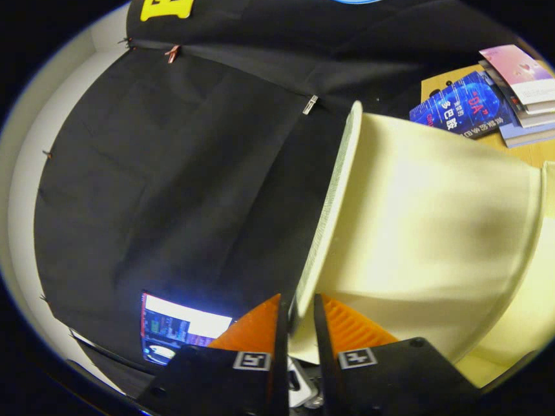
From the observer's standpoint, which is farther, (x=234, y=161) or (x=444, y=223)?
(x=234, y=161)

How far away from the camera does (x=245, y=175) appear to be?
710 mm

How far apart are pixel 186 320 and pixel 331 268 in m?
0.72

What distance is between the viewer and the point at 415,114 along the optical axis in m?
0.46

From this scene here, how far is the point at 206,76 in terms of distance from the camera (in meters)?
0.64

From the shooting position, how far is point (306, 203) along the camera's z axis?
76.8 cm

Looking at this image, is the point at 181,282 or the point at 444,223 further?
the point at 181,282

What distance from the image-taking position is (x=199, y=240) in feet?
2.19

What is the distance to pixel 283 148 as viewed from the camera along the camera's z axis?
0.74m

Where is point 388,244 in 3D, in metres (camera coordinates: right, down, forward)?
(0.079, 0.030, 0.135)

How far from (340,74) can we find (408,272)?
84.8cm

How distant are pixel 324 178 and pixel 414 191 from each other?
26.13 inches

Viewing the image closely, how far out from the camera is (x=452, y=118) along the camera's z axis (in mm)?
305

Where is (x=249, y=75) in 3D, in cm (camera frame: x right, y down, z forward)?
(-12.9, -60.6, 69.0)

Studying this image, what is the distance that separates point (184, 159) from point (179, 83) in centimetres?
37.7

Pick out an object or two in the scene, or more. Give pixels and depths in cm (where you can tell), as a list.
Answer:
- storage box (430, 228): 13.1 cm
- pale wall (20, 183)
- lit screen (178, 328): 59.5 cm
- black cloth wall (172, 183): 64.0 cm

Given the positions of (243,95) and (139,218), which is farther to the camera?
(243,95)

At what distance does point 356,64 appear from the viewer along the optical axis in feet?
1.89
